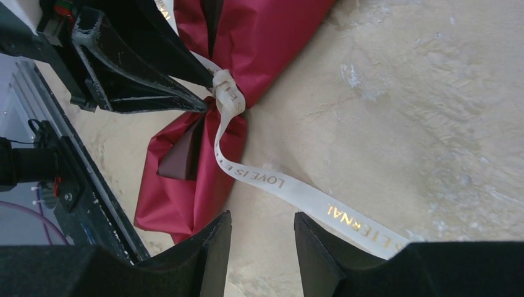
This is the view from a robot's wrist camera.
Q1. How far is the cream ribbon at (379,241) from where the fingertips are? Roughly is fine.
A1. approx. 14 cm

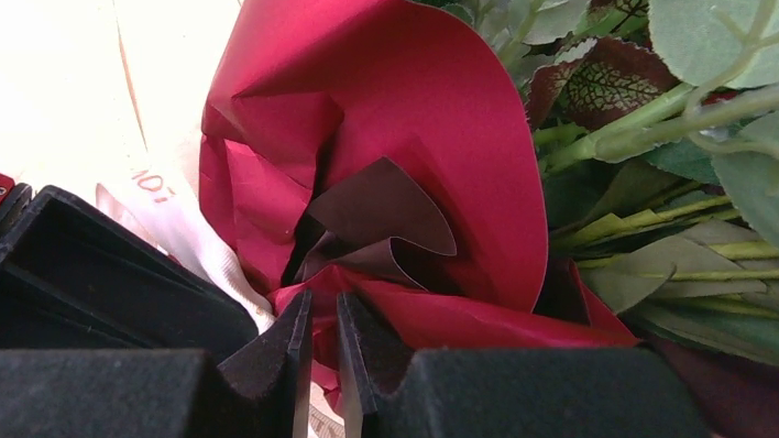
Q2. How far is the bouquet at (497,121) from where the fingertips are? Roughly is fine.
A2. approx. 8 cm

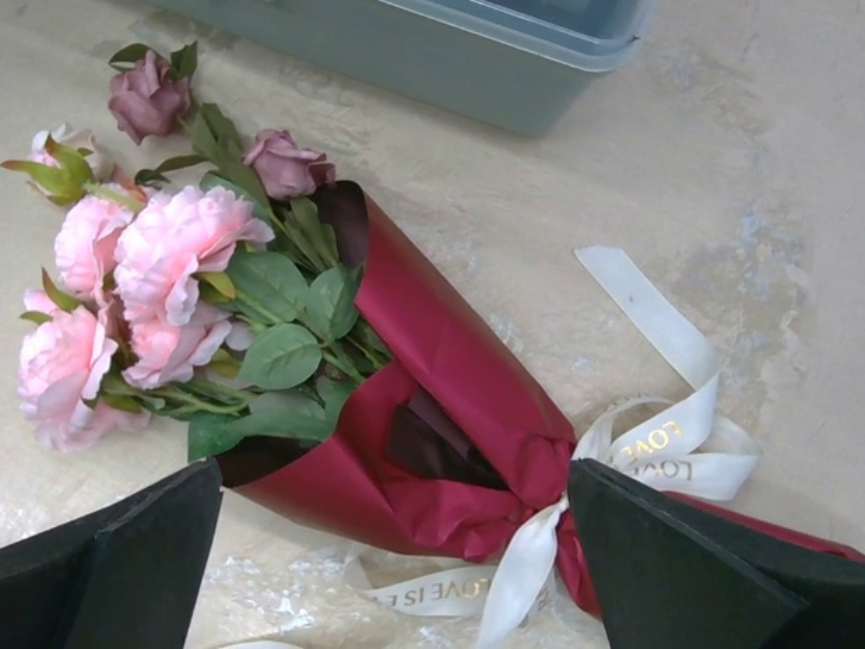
Q3. How far is the bouquet at (250,314) from where the fingertips are? Roughly is fine.
A3. approx. 18 cm

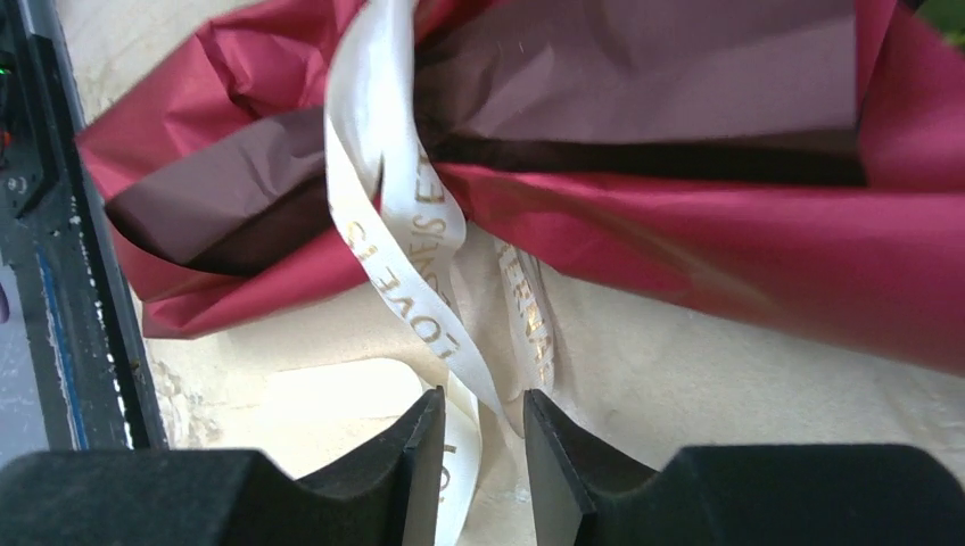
Q4. How far is the maroon wrapping paper at (829,264) from where the fingertips are? Roughly is fine.
A4. approx. 9 cm

